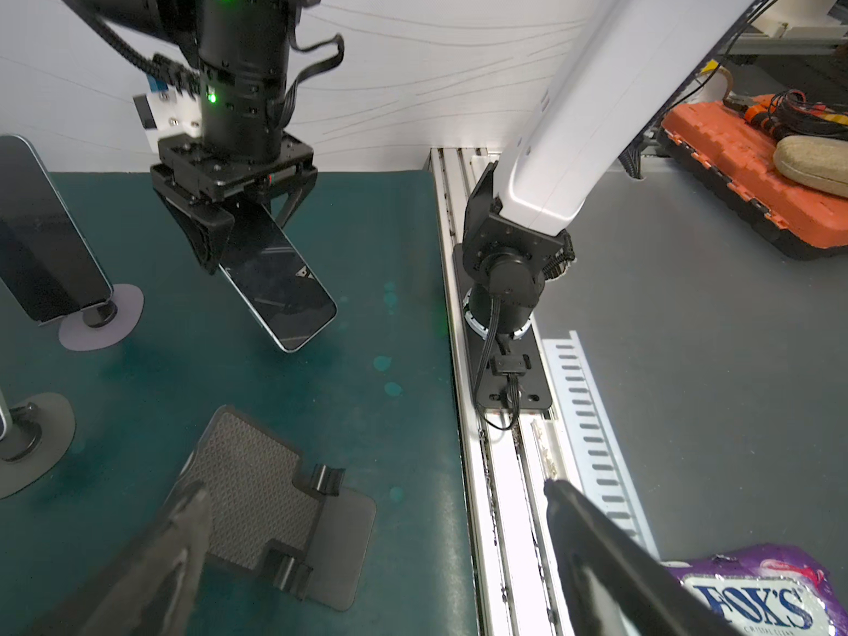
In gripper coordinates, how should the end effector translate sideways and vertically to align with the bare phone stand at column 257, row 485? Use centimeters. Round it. It's 7cm to the left and 10cm down in the gripper's frame.
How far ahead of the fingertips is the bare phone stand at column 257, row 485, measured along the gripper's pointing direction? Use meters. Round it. Around 0.08m to go.
